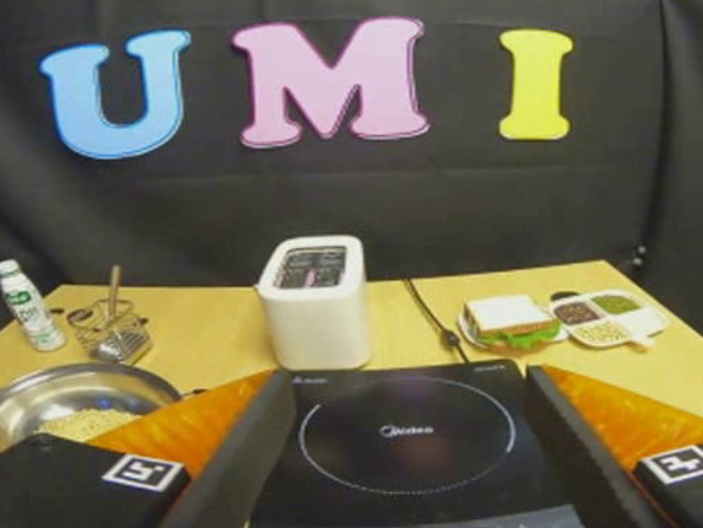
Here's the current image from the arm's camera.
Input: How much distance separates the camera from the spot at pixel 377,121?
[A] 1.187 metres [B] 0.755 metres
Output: [B]
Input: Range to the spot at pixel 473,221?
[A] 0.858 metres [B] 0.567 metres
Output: [A]
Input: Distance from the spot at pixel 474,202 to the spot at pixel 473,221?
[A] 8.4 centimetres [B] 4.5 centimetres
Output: [B]
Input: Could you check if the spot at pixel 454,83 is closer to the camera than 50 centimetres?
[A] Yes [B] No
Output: [B]
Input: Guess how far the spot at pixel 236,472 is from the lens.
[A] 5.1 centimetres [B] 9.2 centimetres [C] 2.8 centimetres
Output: [B]
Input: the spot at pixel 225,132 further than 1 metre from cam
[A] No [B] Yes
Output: [A]
